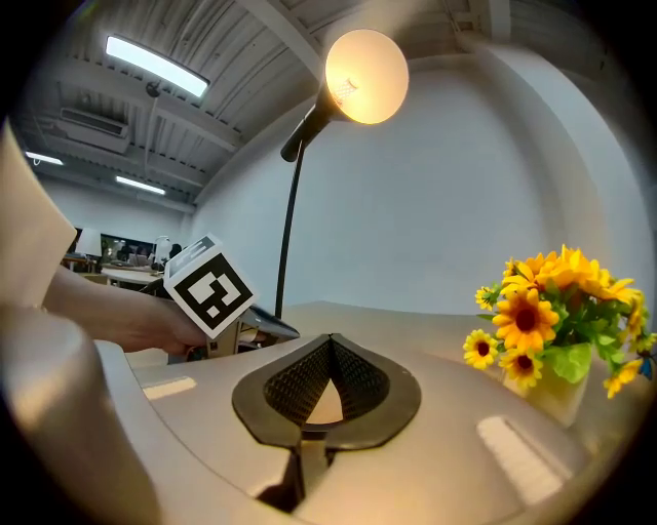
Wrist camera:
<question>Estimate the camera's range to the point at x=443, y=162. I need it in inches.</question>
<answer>About 23.6 inches</answer>
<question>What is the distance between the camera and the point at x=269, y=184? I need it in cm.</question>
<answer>About 137.0 centimetres</answer>
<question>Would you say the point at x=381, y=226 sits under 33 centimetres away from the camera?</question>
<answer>No</answer>
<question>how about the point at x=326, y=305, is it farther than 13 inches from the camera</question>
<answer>Yes</answer>
